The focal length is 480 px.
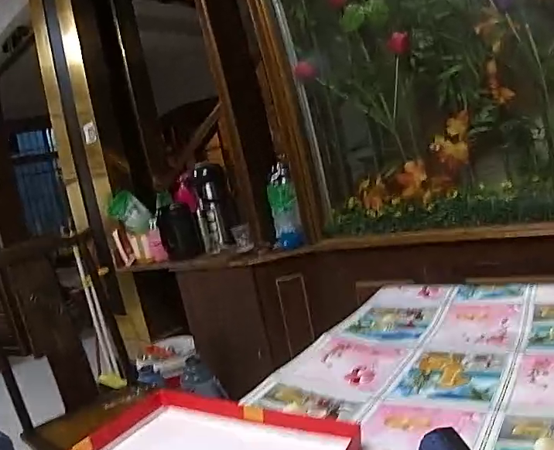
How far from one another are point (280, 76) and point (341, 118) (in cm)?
26.9

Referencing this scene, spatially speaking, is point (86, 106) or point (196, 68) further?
point (196, 68)

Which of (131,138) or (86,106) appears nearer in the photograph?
(86,106)

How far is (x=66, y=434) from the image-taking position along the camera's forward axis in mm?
1063

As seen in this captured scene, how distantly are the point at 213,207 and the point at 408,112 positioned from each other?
0.970 meters

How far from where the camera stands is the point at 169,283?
240.2 cm

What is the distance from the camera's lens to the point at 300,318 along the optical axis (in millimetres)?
1783

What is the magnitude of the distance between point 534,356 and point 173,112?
226.75 inches

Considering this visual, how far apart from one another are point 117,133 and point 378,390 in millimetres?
2100

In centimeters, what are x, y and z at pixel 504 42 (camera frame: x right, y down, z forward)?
(72.1, -58.8, 129.9)

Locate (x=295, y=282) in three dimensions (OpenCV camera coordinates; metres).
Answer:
(0.068, 0.212, 1.762)

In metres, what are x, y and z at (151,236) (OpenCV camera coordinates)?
(-0.554, 0.047, 2.062)

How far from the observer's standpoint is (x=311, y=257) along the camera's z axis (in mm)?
1757

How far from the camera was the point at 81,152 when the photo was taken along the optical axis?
7.581 ft

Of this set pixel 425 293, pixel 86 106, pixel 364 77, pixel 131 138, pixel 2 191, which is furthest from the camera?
pixel 2 191

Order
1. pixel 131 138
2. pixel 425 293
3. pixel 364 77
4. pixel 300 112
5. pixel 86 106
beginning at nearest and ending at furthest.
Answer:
1. pixel 425 293
2. pixel 364 77
3. pixel 300 112
4. pixel 86 106
5. pixel 131 138

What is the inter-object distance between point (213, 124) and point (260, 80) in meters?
0.356

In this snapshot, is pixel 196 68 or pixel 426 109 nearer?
pixel 426 109

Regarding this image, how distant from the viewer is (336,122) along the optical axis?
1.716m

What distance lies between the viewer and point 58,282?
1.262 m

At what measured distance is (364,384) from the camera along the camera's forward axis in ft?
1.844

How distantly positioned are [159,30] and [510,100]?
158.93 inches

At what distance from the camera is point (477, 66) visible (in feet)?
4.480
